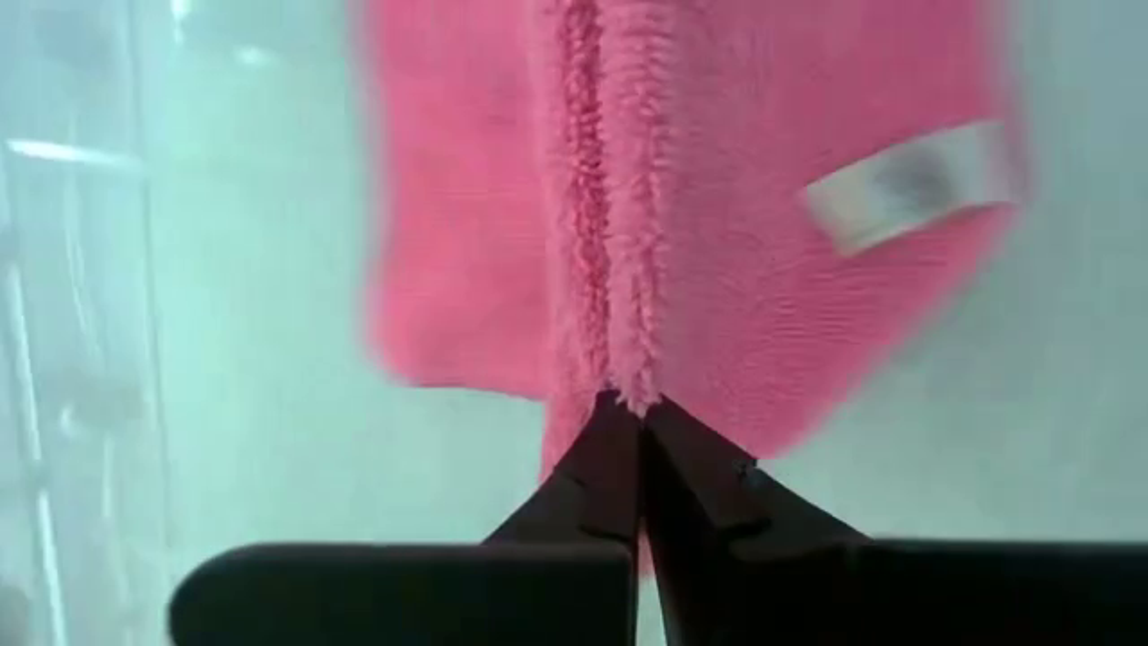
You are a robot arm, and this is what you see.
gripper aperture needed for the white tag located at <935, 176>? Round it.
0.02 meters
Find the distance between the white tag located at <935, 176> and the camera. Round it.
0.14 meters
